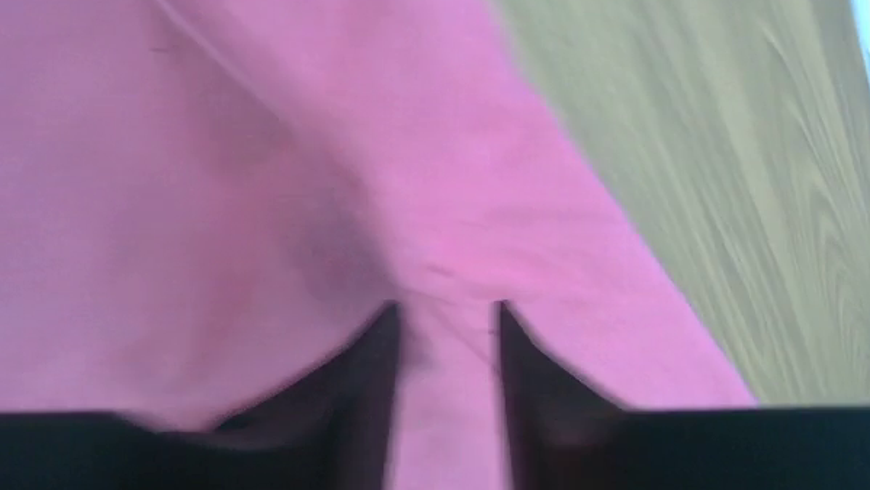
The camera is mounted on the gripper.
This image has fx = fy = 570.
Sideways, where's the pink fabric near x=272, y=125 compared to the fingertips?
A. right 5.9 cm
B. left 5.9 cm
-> B. left 5.9 cm
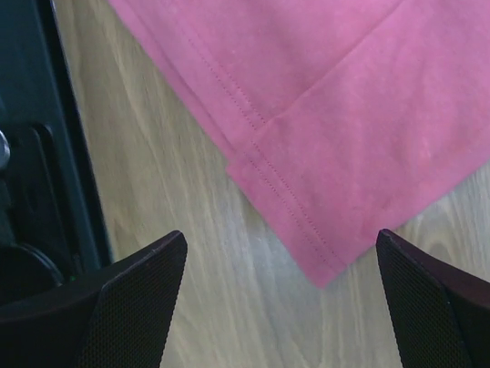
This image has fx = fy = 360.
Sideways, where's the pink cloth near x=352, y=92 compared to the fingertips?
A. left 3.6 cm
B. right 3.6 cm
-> B. right 3.6 cm
